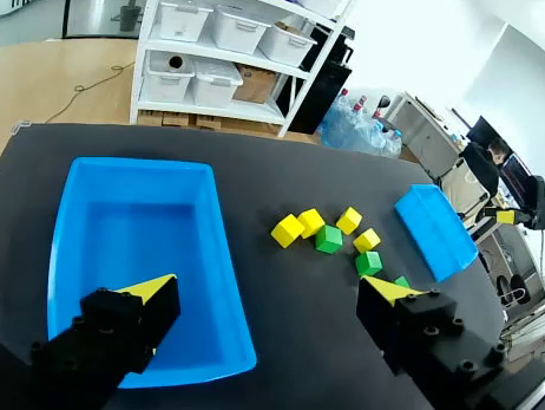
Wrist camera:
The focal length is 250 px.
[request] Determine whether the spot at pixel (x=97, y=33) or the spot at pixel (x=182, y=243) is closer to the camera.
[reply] the spot at pixel (x=182, y=243)
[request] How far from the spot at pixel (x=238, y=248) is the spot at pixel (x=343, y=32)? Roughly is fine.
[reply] 184 centimeters
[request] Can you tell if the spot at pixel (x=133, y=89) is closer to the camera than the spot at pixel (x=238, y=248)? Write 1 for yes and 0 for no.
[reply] 0
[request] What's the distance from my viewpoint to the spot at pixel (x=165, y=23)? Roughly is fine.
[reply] 96 centimeters
